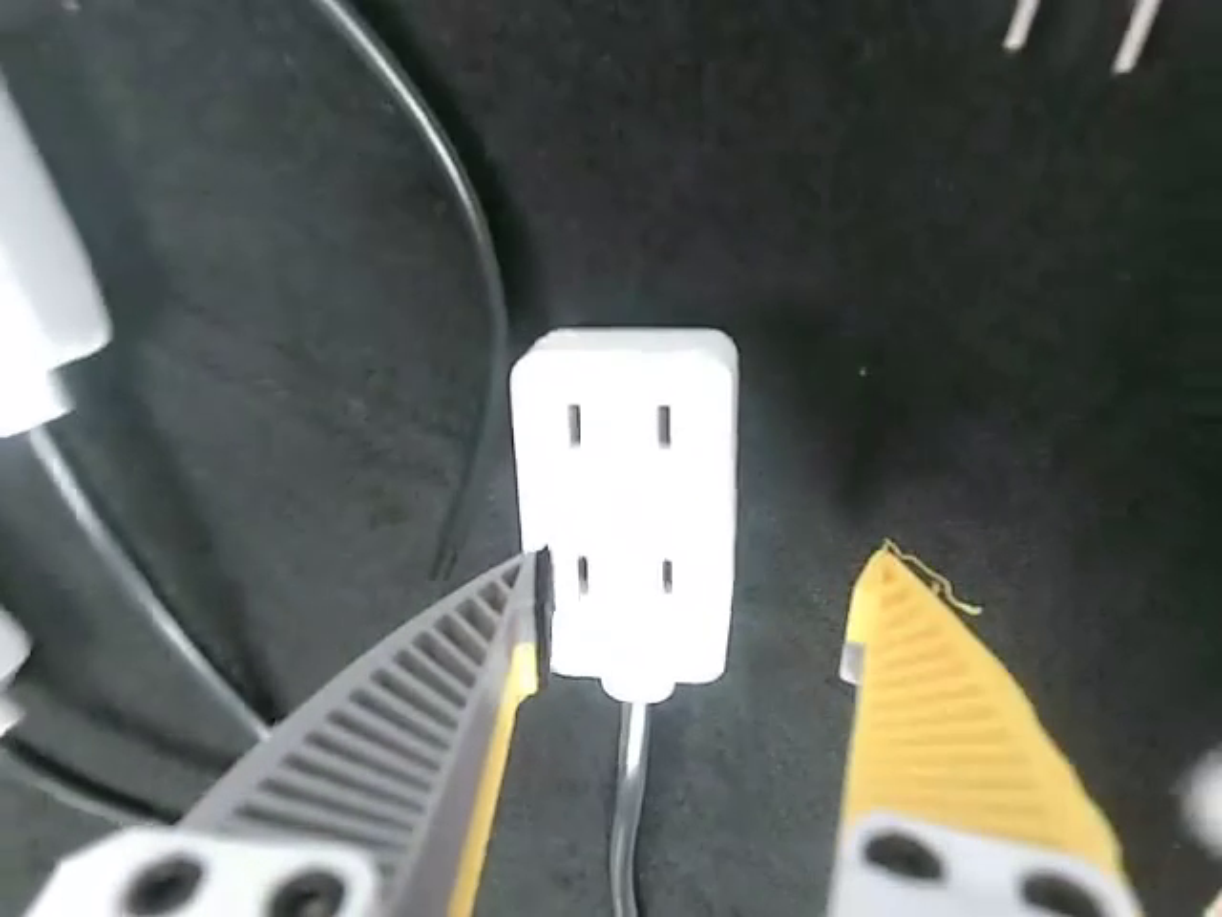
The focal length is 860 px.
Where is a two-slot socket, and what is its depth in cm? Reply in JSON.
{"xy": [575, 409], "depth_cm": 12.8}
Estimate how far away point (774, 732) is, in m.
0.160
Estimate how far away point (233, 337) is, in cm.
15.9
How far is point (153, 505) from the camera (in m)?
0.174
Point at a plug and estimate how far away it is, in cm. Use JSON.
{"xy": [625, 411], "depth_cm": 12.5}
